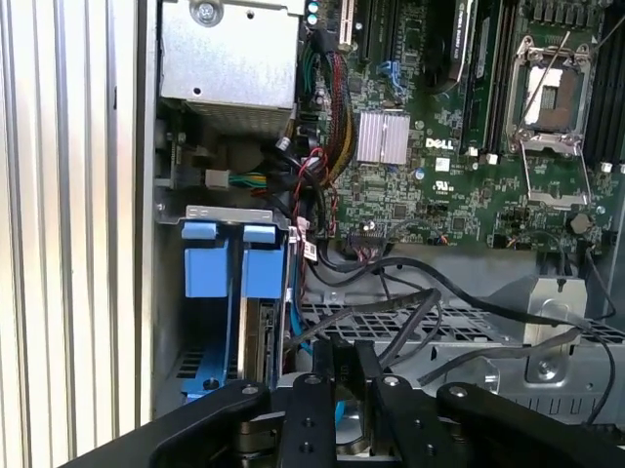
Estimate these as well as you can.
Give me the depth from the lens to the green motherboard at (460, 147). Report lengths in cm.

34.8

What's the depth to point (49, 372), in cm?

34.5

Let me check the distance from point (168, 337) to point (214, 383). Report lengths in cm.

4.1

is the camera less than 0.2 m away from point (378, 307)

no

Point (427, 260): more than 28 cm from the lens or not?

yes

